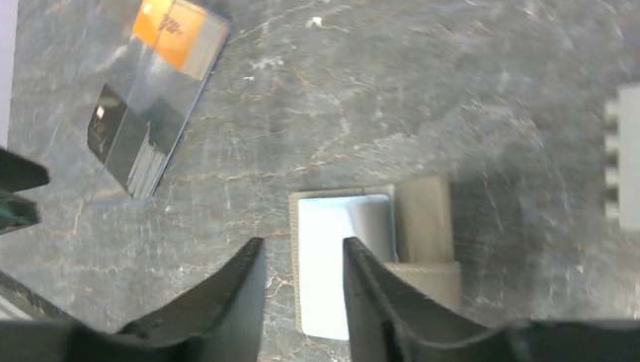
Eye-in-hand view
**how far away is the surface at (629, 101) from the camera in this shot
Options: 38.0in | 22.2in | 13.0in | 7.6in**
7.6in

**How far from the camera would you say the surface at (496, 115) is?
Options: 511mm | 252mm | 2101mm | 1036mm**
252mm

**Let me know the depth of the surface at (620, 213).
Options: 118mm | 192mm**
192mm

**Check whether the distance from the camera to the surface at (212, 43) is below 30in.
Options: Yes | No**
Yes

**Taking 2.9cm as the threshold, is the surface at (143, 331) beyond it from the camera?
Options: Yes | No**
Yes

